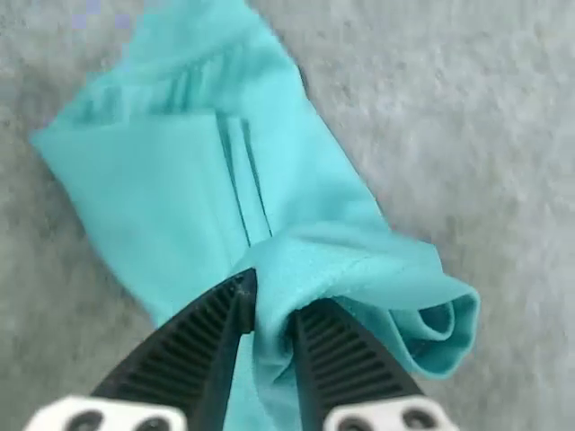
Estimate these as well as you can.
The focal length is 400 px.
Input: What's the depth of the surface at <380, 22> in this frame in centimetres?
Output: ~22cm.
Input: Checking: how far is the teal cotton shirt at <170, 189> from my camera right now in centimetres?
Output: ~19cm.
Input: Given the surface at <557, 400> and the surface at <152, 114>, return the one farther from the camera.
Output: The surface at <557, 400>.
